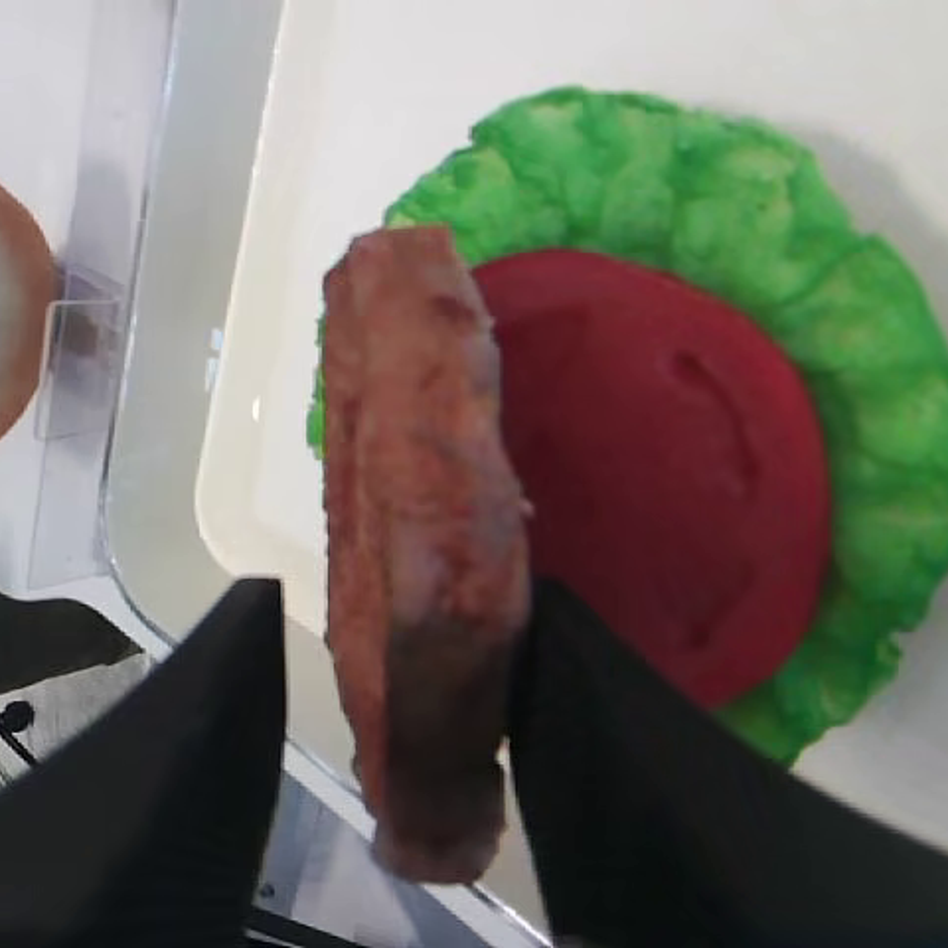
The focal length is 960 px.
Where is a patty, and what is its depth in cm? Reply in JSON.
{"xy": [421, 573], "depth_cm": 10.4}
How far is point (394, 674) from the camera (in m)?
0.108
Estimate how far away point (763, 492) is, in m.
0.143
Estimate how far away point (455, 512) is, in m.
0.106
